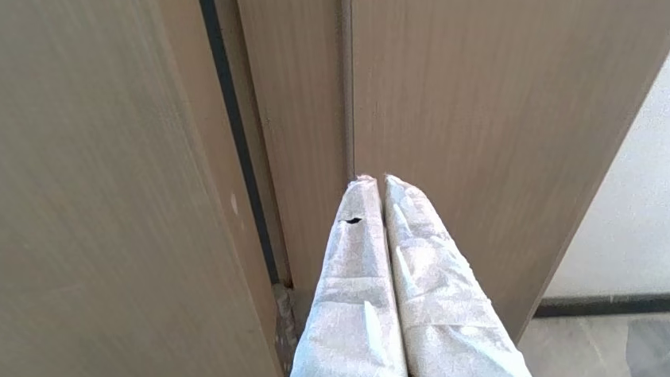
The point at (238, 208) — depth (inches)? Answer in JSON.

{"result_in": 13.2}

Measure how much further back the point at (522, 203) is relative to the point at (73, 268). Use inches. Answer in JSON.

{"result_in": 2.2}

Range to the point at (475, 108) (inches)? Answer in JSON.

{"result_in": 12.7}

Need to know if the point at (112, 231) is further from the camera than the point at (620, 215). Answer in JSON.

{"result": false}

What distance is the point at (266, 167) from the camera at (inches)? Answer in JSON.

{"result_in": 14.7}

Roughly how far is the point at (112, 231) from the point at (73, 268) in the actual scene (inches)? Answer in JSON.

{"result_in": 2.0}

